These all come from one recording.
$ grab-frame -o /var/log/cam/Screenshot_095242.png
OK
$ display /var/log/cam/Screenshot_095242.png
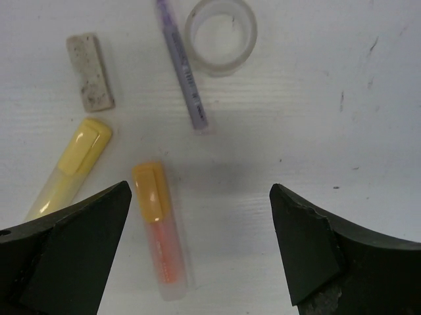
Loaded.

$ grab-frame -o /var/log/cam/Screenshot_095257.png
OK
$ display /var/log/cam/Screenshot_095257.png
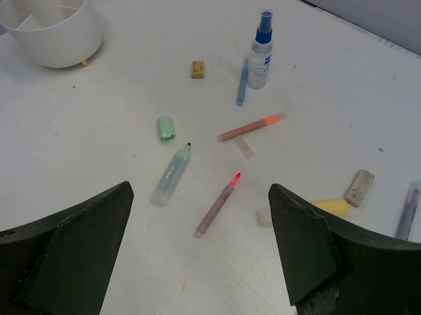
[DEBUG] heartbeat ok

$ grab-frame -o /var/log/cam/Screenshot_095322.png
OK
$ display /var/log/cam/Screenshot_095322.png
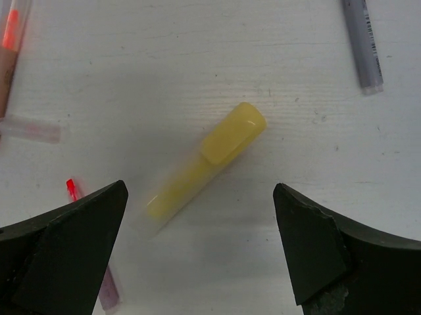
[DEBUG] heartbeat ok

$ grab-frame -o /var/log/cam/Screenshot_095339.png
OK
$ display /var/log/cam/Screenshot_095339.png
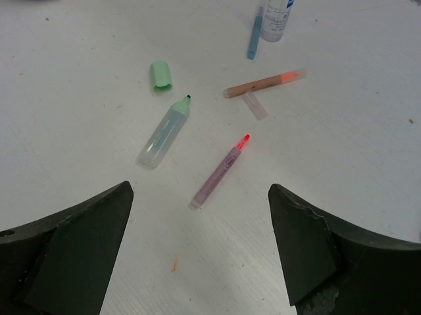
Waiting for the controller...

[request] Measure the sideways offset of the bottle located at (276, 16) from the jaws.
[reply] 9.3 centimeters to the right
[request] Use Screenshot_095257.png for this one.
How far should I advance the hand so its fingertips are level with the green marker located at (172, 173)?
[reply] ~13.7 centimeters
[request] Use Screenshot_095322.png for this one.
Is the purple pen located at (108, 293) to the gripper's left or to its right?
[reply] left
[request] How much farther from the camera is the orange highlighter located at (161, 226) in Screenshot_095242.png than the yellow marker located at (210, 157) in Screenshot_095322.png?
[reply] 3.5 centimeters
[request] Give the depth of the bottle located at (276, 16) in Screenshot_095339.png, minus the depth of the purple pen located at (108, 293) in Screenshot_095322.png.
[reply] 14.9 centimeters
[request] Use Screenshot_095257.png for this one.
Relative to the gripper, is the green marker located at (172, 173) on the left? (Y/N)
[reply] Y
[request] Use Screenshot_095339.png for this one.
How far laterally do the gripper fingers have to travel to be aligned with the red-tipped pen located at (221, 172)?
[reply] 1.7 centimeters to the right
